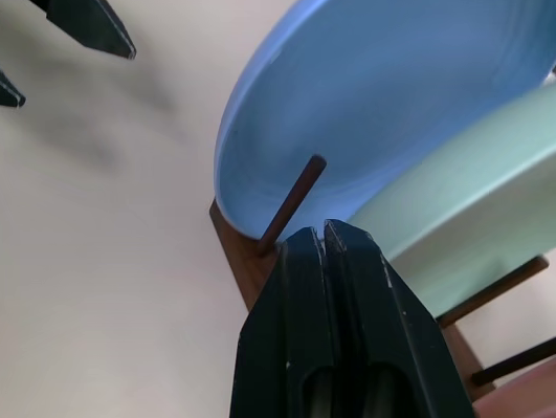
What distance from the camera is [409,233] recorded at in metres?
0.099

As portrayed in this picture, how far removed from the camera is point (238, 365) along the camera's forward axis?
0.202 ft

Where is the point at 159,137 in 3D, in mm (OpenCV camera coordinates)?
(-82, -49, 290)

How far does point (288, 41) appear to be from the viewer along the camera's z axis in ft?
0.420

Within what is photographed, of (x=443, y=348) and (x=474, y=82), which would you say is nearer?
(x=443, y=348)

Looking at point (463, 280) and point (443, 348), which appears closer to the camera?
point (443, 348)

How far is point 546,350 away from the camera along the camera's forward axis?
0.227 meters

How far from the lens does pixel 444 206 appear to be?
0.096 m

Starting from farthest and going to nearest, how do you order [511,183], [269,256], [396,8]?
[269,256] > [396,8] > [511,183]

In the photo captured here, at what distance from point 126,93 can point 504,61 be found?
24.4 cm

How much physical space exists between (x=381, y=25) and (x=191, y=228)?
15.9 cm

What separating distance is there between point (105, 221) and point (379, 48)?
172mm

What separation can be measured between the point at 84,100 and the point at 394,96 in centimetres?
20.5

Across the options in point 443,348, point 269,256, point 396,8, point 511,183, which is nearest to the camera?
point 443,348

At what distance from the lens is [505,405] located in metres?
0.144

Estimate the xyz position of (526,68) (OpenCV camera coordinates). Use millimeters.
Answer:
(132, -75, 218)

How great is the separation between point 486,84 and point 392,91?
0.062 metres

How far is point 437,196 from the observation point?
0.099 m

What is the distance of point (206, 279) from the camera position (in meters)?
0.242

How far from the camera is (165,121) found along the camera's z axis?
0.301m

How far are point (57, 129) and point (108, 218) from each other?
72mm

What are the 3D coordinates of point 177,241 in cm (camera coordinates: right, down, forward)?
(-6.0, 2.0, 25.0)

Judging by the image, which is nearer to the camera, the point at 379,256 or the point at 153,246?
the point at 379,256
